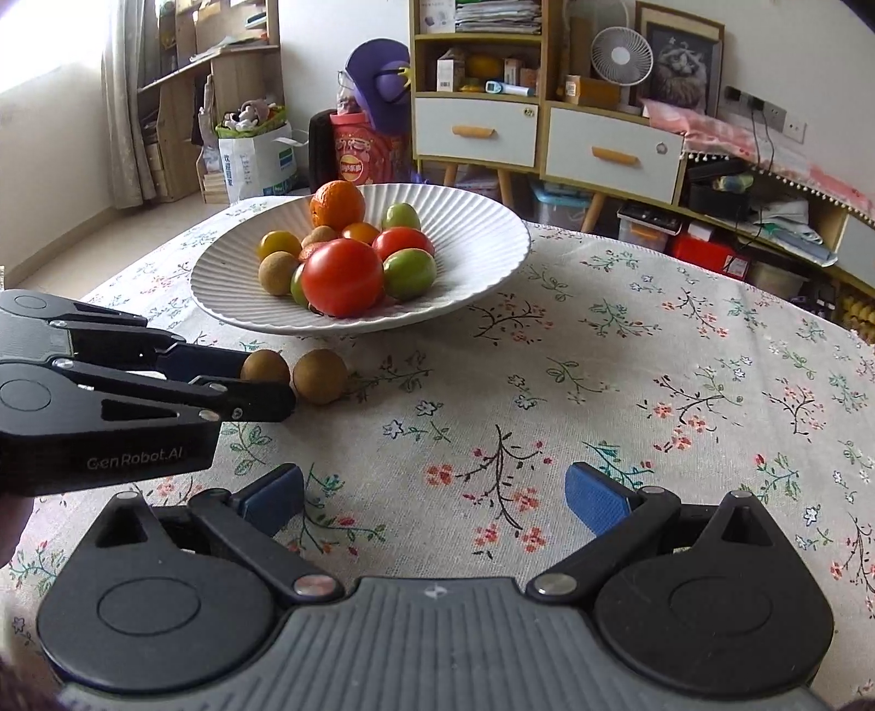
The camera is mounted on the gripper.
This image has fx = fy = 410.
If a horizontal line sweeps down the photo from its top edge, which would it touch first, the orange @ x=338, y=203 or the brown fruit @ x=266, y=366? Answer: The orange
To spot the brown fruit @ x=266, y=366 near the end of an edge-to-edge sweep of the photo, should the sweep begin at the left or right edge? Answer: Right
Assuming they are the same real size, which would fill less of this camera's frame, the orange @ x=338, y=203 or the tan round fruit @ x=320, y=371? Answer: The orange
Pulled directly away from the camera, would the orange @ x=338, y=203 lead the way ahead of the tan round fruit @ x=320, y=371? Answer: Yes
